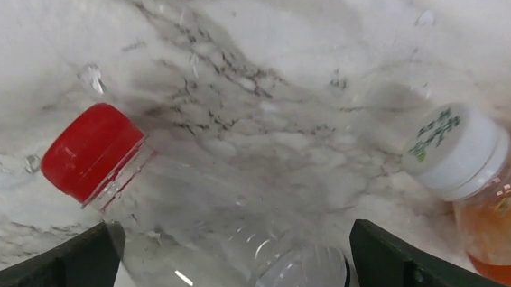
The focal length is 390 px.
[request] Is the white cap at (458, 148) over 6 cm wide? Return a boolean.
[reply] False
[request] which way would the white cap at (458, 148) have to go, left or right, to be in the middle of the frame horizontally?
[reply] Left.
